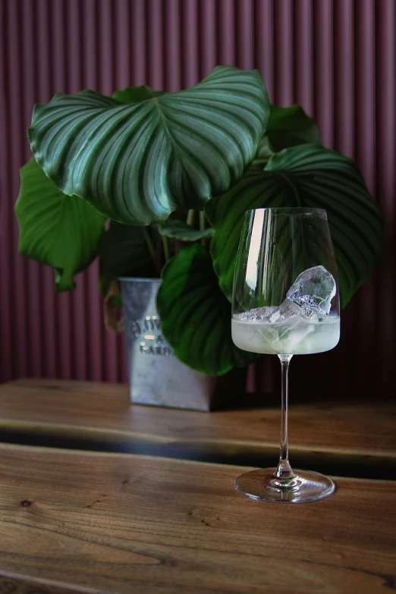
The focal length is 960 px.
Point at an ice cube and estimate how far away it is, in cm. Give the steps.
Pixel: (312, 293)
Edges: (300, 314), (327, 270)
Apparent size = √((327 - 300)² + (314 - 270)²) = 52 px
Physical size ≈ 3.8 cm
Depth = focal length · physical size / apparent size = 960 · 3.8 / 52 = 70.2 cm
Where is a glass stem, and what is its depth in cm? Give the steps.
Pixel: (284, 457)
Edges: (284, 478), (285, 355)
Apparent size = √((285 - 284)² + (478 - 355)²) = 123 px
Physical size ≈ 9.5 cm
Depth = focal length · physical size / apparent size = 960 · 9.5 / 123 = 74.1 cm
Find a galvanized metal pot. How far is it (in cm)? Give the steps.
Pixel: (161, 359)
Edges: (119, 279), (205, 410)
Apparent size = √((205 - 119)² + (410 - 279)²) = 157 px
Physical size ≈ 16.1 cm
Depth = focal length · physical size / apparent size = 960 · 16.1 / 157 = 98.4 cm
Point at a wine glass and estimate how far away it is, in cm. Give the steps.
Pixel: (286, 319)
Edges: (284, 501), (286, 208)
Apparent size = √((286 - 284)² + (501 - 208)²) = 293 px
Physical size ≈ 21.8 cm
Depth = focal length · physical size / apparent size = 960 · 21.8 / 293 = 71.4 cm
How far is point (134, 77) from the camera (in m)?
1.166
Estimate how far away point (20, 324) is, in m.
1.265
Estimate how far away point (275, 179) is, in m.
0.874
